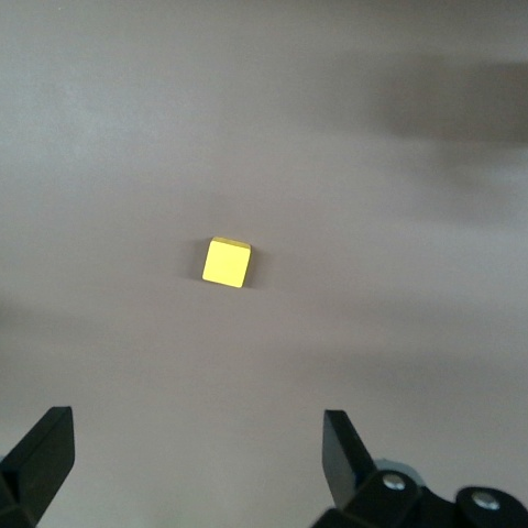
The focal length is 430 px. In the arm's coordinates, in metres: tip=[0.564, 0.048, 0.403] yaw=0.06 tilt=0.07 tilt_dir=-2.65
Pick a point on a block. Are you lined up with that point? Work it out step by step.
Block: pixel (228, 262)
Going straight down, the gripper lands at: (237, 272)
Error right in the image ≈ -0.010 m
Error up in the image ≈ 0.013 m
Image right, in the arm's axes = (cos(yaw), sin(yaw)) = (cos(0.06), sin(0.06)) = (0.998, 0.060)
Image up, in the arm's axes = (-sin(yaw), cos(yaw)) = (-0.060, 0.998)
Move = error right * image right + error up * image up = -0.010 * (0.998, 0.060) + 0.013 * (-0.060, 0.998) = (-0.011, 0.012) m
Goal = tip + move = (0.564, 0.048) + (-0.011, 0.012) = (0.553, 0.060) m
Distance to move = sqrt((-0.011)^2 + 0.012^2) = 0.016 m
Lined up (within 0.02 m)? 0.016 < 0.02, so yes
